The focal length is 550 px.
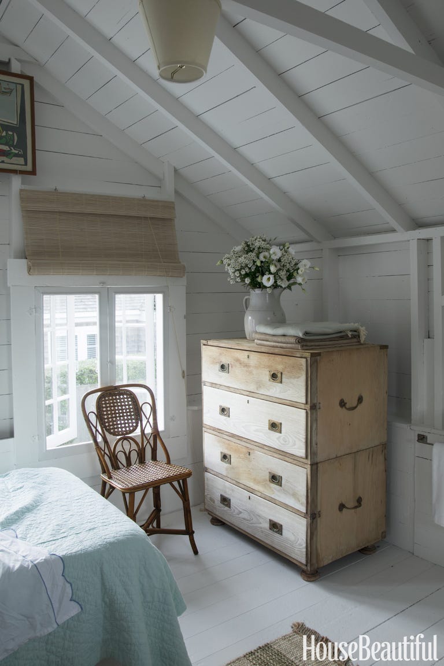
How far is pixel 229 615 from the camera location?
7.45ft

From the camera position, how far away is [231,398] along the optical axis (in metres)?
2.93

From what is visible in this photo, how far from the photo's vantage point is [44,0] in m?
2.21

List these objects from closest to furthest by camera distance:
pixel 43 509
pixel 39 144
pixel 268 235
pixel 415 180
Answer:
pixel 43 509 → pixel 415 180 → pixel 39 144 → pixel 268 235

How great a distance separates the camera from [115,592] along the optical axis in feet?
5.70

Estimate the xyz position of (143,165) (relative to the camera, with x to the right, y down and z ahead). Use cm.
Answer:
(-47, -100, 323)

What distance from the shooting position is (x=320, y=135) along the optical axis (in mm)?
2336

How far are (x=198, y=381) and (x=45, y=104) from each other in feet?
6.05

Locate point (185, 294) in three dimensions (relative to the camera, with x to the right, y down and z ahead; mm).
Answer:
(-229, -243, 3455)

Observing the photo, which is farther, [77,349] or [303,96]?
[77,349]

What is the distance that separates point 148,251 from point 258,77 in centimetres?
131

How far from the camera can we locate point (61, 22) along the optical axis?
2.28 metres

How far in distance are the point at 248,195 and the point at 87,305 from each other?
1140 millimetres

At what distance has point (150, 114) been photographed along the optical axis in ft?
9.41

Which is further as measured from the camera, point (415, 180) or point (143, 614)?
point (415, 180)

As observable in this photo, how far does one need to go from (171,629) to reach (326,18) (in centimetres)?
194

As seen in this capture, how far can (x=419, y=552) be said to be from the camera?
8.94 feet

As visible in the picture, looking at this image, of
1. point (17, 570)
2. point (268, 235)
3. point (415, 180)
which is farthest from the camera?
point (268, 235)

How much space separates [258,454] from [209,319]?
1131mm

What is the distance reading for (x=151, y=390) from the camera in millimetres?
3152

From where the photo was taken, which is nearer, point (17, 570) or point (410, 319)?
point (17, 570)

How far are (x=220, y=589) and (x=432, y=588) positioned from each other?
947 mm

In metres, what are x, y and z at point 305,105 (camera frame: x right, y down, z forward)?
(0.35, -0.96, 2.30)
